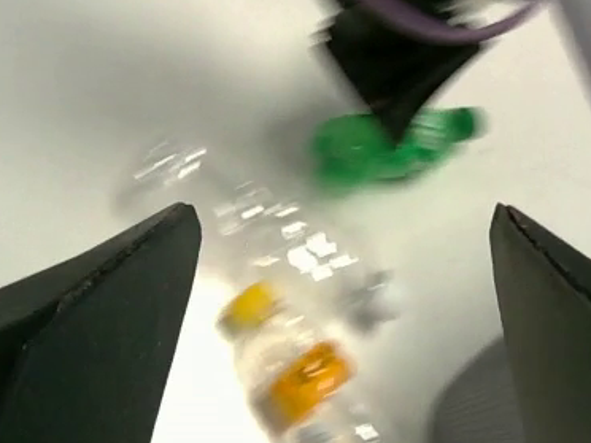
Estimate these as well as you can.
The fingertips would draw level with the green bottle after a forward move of two hundred twenty-six millimetres.
